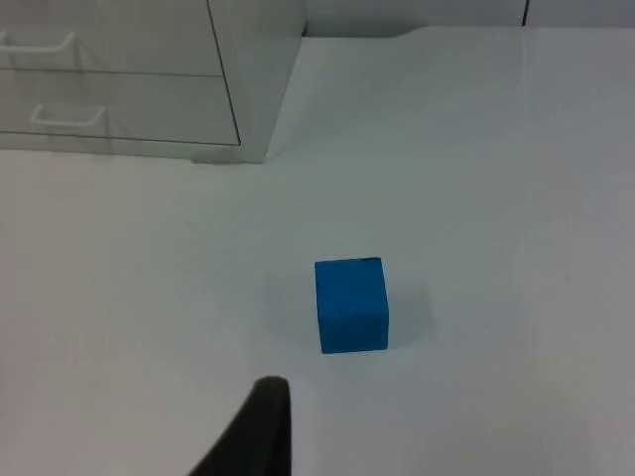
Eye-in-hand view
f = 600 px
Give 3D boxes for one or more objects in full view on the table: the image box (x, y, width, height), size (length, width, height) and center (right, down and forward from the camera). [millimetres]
blue cube: [315, 258, 74, 96], [49, 47, 48], [25, 51, 437] mm

